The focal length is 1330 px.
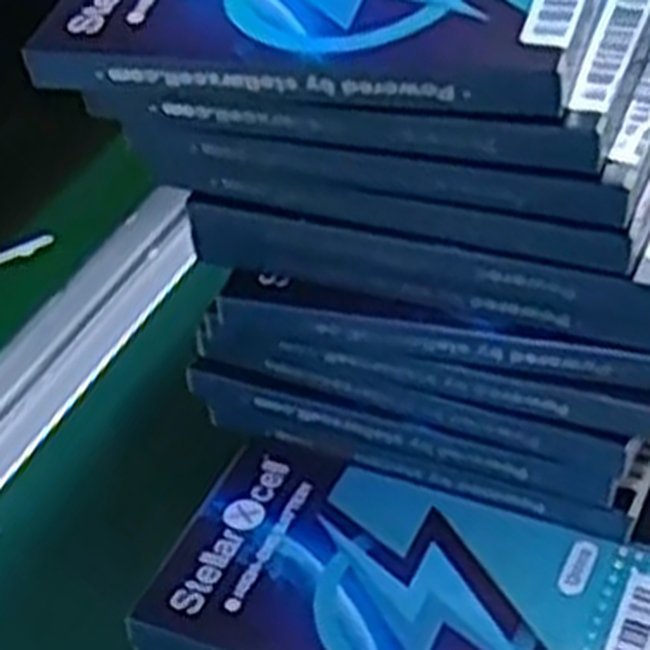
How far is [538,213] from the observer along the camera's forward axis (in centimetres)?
32.0

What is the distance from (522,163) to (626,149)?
2.5cm

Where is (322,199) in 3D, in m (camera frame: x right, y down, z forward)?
(-0.001, -0.032, 0.346)

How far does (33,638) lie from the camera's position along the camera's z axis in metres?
0.403

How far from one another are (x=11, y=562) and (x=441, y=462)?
0.486 feet

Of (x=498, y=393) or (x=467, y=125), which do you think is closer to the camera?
(x=467, y=125)

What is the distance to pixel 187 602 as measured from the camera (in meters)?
0.362

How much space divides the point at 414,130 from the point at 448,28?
24 mm

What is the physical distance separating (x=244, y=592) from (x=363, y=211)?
0.361ft

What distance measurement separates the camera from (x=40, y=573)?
422mm

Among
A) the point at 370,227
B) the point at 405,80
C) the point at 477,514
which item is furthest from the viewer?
the point at 477,514

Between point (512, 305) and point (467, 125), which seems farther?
point (512, 305)

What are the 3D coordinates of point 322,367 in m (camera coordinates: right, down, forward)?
(-0.001, 0.012, 0.384)

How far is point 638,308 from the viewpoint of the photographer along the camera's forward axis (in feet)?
1.076

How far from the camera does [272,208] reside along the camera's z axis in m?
0.356

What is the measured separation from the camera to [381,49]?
0.307m

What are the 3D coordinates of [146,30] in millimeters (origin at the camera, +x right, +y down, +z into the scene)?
(-44, -72, 330)

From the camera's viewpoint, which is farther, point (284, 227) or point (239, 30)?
point (284, 227)

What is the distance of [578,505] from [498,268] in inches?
3.08

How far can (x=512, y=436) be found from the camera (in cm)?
36.7

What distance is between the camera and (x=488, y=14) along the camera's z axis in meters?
0.311

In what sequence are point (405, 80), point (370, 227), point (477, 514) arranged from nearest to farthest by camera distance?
1. point (405, 80)
2. point (370, 227)
3. point (477, 514)

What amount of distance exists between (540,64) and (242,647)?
0.167 meters
